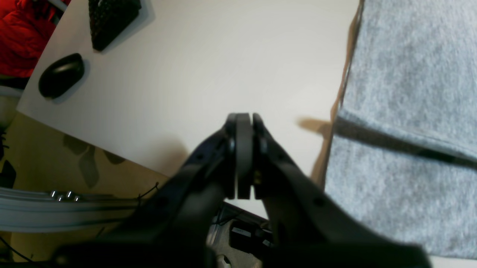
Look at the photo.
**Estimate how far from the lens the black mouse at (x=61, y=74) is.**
40.8 cm

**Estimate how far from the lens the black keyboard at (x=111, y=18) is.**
37.6 cm

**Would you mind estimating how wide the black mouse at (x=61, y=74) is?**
6.5 cm

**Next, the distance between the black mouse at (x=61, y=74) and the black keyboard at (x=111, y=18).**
15.9 cm

